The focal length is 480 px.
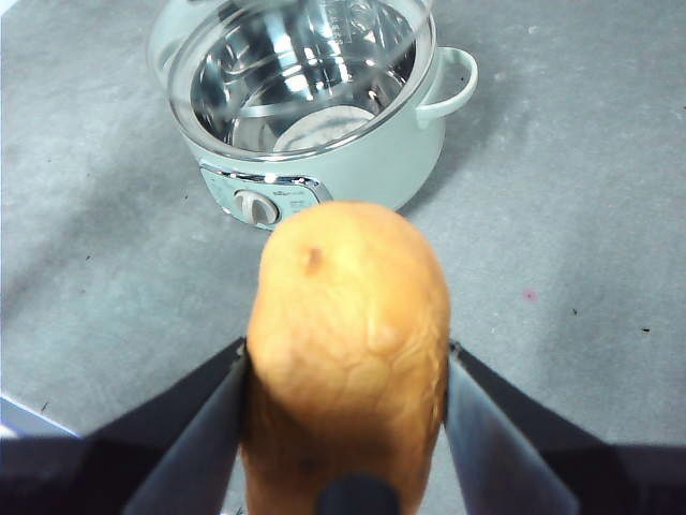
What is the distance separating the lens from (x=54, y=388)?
1.476ft

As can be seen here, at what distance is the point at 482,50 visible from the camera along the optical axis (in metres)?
0.56

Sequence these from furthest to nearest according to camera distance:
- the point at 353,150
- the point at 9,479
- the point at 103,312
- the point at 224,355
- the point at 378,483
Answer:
the point at 103,312
the point at 353,150
the point at 224,355
the point at 378,483
the point at 9,479

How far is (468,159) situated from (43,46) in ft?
2.22

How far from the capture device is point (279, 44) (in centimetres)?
47.5

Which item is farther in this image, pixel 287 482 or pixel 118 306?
pixel 118 306

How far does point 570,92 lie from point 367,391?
0.51 m

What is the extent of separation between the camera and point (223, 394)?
102mm

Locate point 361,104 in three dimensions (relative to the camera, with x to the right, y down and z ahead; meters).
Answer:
(0.011, -0.163, 0.520)

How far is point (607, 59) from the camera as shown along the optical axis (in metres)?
0.52

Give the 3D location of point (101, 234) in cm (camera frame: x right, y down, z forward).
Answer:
(-27.4, -2.4, 53.2)

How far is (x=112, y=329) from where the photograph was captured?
1.543ft

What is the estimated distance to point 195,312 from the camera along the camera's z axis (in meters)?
0.46

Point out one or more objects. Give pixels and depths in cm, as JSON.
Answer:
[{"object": "pot", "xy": [323, 151], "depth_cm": 35.7}, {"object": "orange-brown potato", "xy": [345, 342], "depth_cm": 9.8}, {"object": "raised lid", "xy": [311, 43], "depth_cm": 48.1}]

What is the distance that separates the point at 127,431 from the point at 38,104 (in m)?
0.75

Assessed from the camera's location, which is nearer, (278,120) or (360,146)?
(360,146)

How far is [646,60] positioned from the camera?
510mm

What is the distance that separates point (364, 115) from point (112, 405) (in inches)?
14.71
